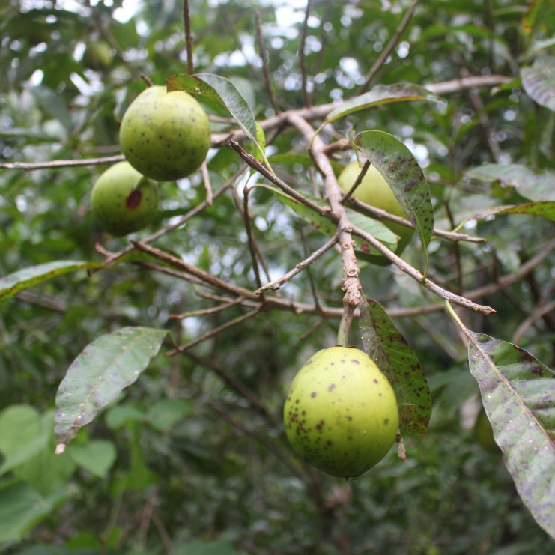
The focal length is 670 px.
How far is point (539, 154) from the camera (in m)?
0.500
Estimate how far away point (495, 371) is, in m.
0.269
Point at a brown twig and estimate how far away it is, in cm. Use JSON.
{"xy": [177, 222], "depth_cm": 38.6}
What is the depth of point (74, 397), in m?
0.297
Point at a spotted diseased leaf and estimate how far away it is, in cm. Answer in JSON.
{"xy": [1, 294], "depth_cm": 34.6}
